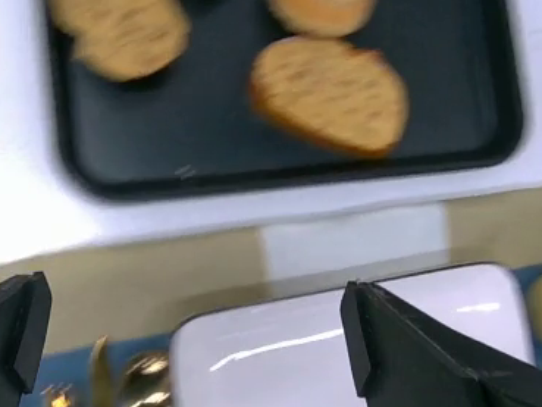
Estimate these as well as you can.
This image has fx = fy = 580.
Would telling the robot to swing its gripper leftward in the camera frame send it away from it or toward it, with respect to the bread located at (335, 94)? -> Away from it
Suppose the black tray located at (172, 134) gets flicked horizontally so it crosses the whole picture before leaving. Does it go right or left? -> Right
